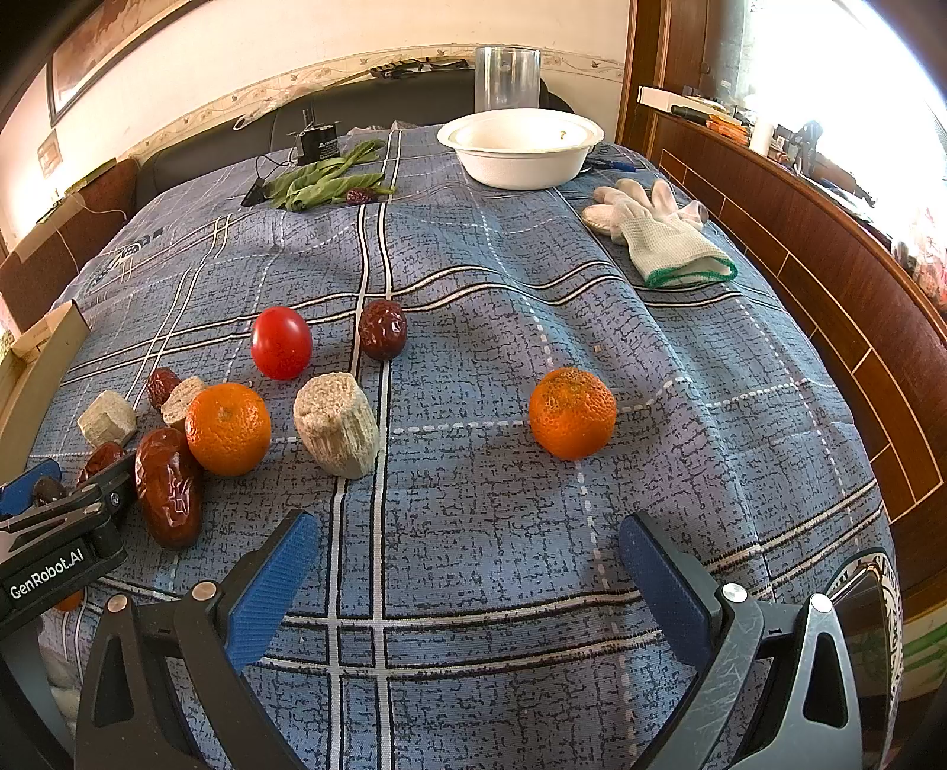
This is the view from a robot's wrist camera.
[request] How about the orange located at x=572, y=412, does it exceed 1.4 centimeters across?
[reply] yes
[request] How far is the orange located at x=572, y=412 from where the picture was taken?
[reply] approximately 0.111 meters
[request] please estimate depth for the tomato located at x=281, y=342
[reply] approximately 0.133 meters
